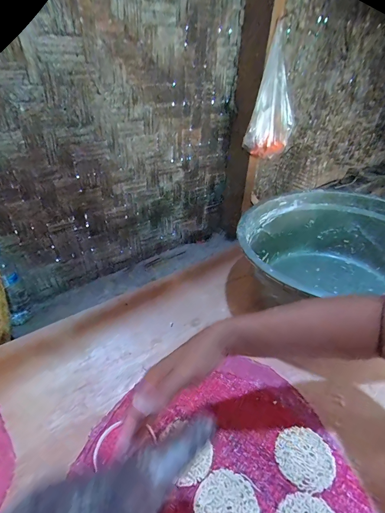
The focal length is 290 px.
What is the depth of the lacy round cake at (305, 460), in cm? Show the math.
Edge pixels: (305, 427), (305, 491)
Actual span ≈ 9.0 cm
Span in pixels = 491 − 427 = 64 px
Distance = focal length × actual span ÷ span in pixels = 290 × 9.0 ÷ 64 = 40.8 cm
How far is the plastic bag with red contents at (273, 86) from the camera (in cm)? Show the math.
Edge pixels: (283, 18), (246, 149)
Actual span ≈ 37.9 cm
Span in pixels = √((283 − 246)² + (149 − 18)²) = 136 px
Distance = focal length × actual span ÷ span in pixels = 290 × 37.9 ÷ 136 = 80.8 cm
